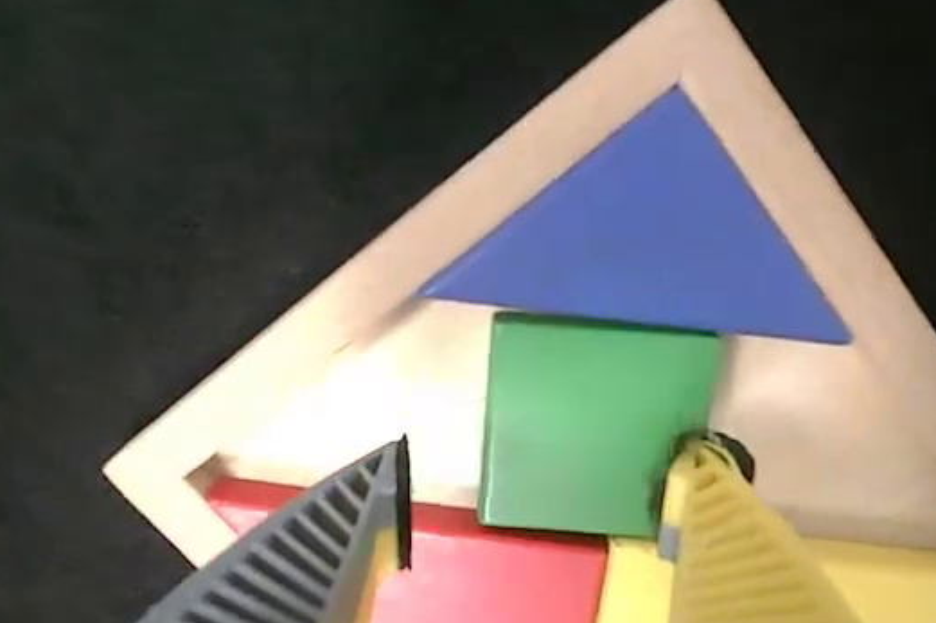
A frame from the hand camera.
<question>Quick one: is the green square under 2 cm wide? Return a boolean.</question>
<answer>false</answer>
<question>What's the depth of the large blue triangle in this frame? [centimeters] Digits only.</question>
<answer>12.0</answer>
